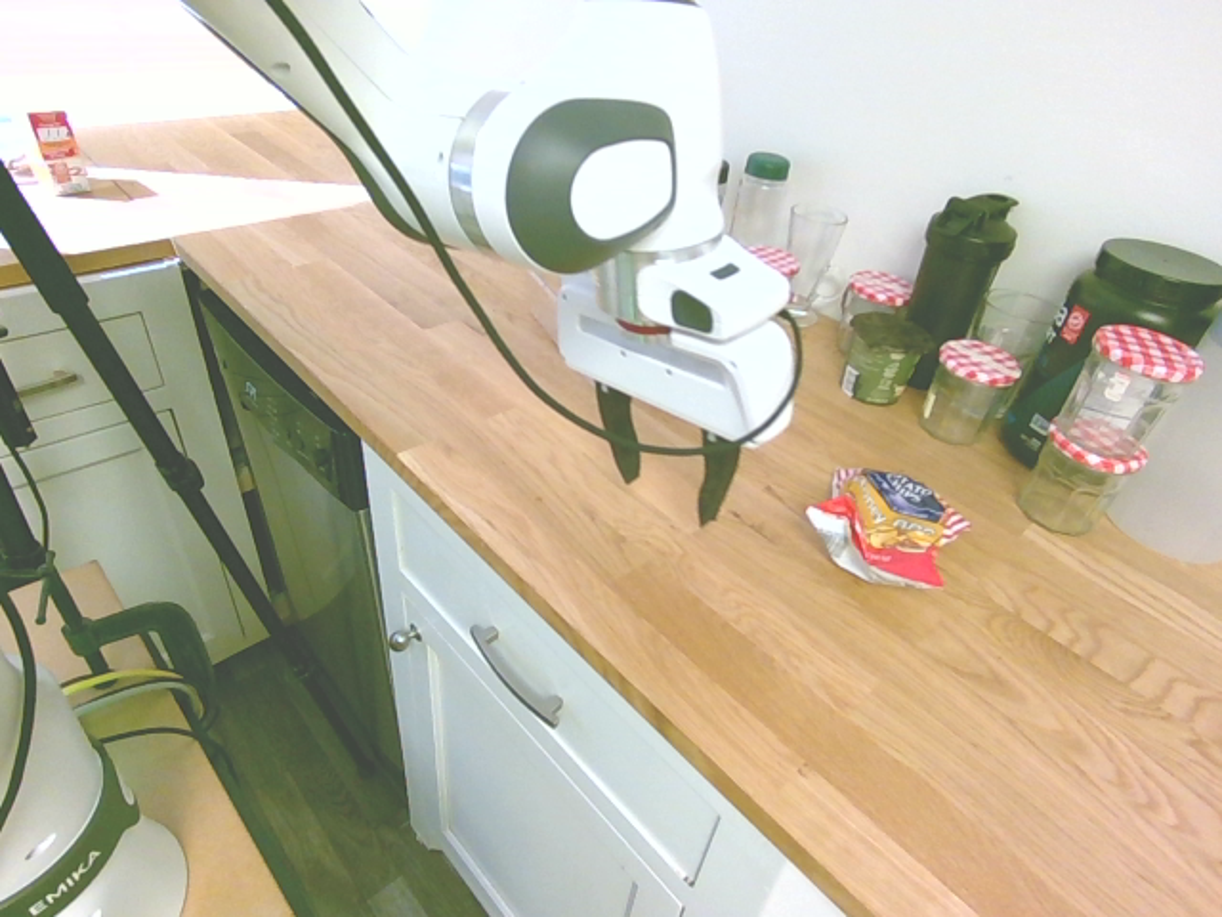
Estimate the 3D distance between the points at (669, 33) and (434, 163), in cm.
14.0
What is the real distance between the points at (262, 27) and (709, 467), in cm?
36.3
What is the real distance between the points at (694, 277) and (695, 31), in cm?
13.0
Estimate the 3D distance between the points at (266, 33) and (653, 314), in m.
0.246
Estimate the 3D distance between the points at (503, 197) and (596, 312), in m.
0.183
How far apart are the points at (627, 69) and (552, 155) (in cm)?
7.2
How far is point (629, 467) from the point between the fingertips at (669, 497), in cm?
4.3
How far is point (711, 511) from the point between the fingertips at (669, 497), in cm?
5.2
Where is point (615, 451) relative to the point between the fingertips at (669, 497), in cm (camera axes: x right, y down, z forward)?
-4.3, -3.7, 0.8
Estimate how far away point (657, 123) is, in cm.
38.3
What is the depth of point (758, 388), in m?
0.462
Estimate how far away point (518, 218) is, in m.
0.368
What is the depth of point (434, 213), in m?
0.416
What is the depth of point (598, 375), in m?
0.578
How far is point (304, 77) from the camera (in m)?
0.370
